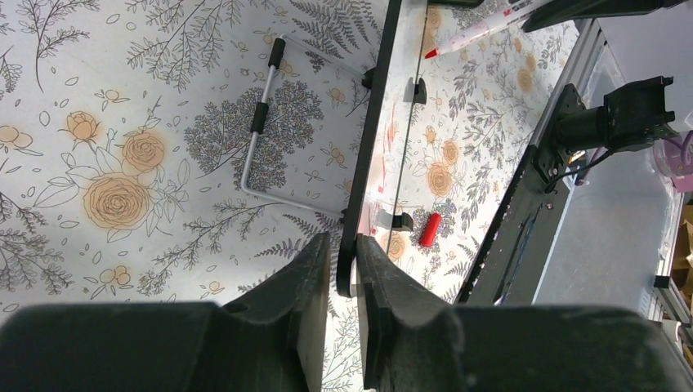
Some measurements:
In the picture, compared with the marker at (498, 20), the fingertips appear lower.
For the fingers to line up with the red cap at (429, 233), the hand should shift 9.4cm to the right.
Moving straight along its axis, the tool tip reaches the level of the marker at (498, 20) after 11.3cm.
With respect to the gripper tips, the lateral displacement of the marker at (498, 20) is 8.3cm to the right.
